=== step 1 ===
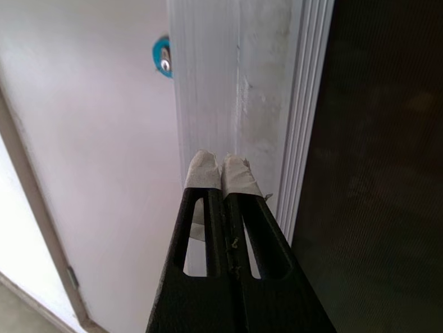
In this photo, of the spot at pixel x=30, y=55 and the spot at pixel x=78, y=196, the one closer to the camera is the spot at pixel x=30, y=55.
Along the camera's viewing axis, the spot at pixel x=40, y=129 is 0.72 metres out.
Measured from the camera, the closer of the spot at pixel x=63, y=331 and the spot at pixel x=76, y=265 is the spot at pixel x=76, y=265.
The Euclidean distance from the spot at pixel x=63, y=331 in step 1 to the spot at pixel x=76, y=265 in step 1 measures 0.56 metres.
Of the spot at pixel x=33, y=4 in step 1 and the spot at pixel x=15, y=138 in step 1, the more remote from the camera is the spot at pixel x=15, y=138 in step 1.
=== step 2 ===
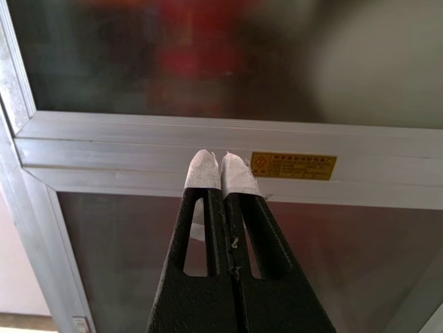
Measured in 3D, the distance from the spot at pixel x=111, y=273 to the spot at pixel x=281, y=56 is 0.39 metres.
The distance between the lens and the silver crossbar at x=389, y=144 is 0.40 metres.
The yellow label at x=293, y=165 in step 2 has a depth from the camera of 0.41 metres.
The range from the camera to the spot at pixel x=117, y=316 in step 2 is 0.61 metres.
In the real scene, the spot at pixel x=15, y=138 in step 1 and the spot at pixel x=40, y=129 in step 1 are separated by 0.12 metres, point to point.
